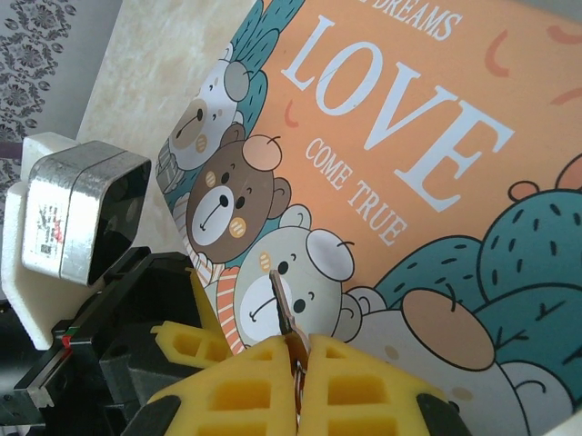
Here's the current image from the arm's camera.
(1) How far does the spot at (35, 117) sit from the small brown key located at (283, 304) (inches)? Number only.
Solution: 23.8
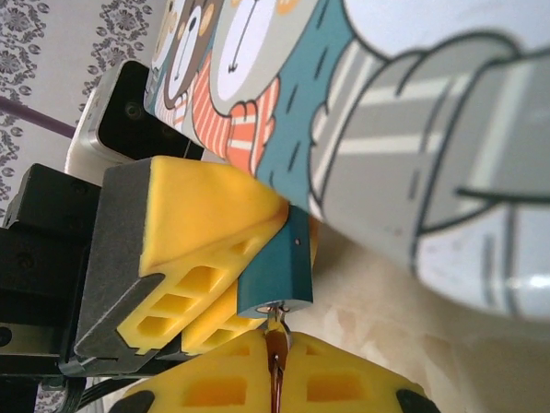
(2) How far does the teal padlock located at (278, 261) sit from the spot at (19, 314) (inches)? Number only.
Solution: 3.5
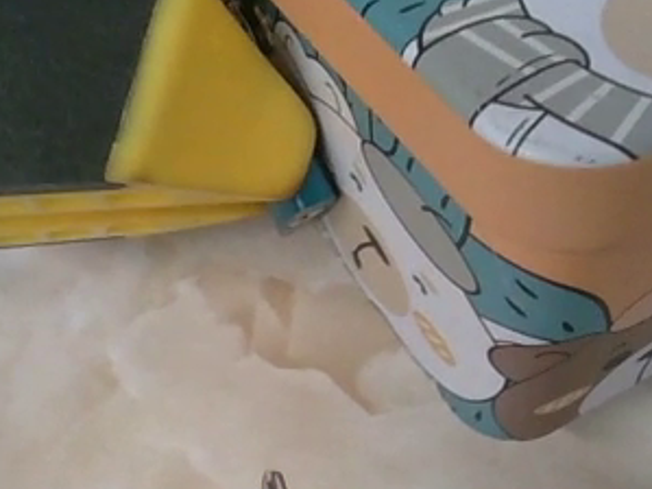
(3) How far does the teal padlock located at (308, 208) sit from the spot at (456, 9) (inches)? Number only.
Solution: 2.2
